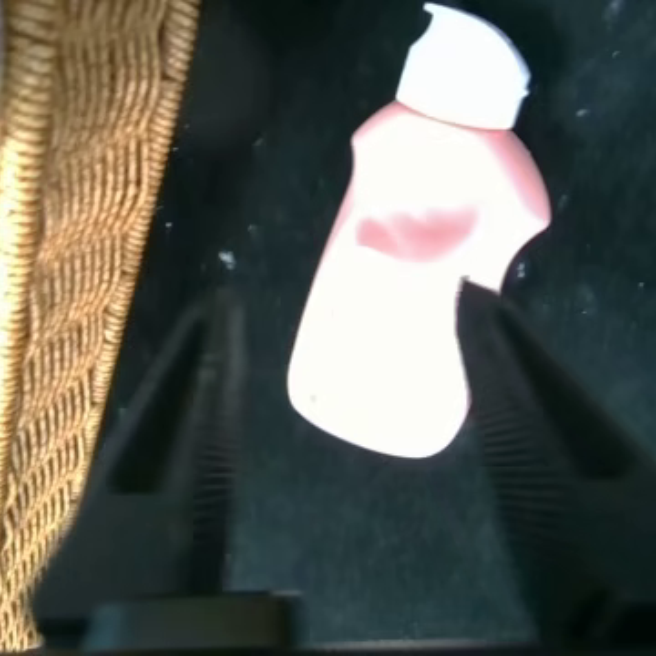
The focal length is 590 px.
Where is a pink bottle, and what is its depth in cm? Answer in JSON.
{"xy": [445, 203], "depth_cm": 14.3}
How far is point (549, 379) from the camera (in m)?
0.090
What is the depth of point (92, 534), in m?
0.070
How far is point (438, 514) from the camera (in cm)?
21.0
